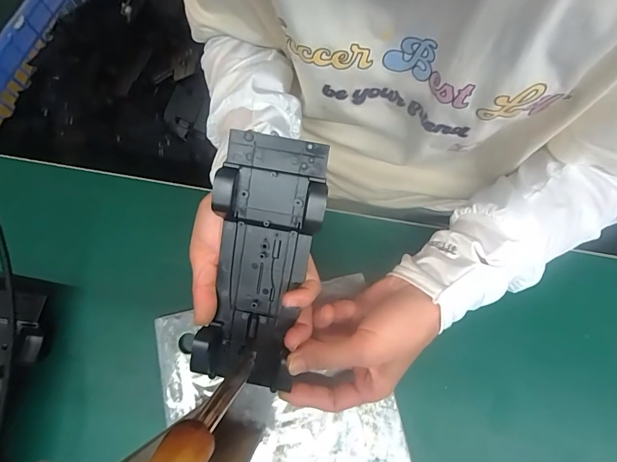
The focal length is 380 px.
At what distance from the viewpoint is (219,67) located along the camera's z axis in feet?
1.20

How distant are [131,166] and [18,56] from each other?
340mm

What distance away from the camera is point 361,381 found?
296 mm

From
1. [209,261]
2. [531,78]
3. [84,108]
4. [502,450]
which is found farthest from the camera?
[84,108]

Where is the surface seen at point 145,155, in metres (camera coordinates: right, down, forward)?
(-0.357, -0.165, 0.829)

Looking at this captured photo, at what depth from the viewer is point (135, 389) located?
35.7 centimetres

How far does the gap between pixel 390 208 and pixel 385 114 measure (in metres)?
0.18

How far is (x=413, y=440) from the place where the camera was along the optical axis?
0.32 metres

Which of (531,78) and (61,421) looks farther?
(61,421)

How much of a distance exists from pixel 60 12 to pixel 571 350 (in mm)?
1161

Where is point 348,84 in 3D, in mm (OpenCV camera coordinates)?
(32, -120, 311)

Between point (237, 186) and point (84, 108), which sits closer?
point (237, 186)

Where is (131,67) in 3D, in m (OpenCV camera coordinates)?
(-0.408, -0.376, 0.870)

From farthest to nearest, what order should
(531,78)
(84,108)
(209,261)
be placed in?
(84,108) > (209,261) > (531,78)

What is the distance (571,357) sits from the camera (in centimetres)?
35.2

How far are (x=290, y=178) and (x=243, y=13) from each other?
0.16 m

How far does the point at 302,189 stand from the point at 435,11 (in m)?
0.14

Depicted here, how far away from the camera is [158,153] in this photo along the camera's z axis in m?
0.82

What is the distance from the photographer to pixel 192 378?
33.0 cm

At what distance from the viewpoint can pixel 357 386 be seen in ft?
0.97

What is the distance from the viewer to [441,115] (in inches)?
11.39

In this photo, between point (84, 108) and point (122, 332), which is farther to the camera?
point (84, 108)

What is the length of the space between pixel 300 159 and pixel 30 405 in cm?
30.5
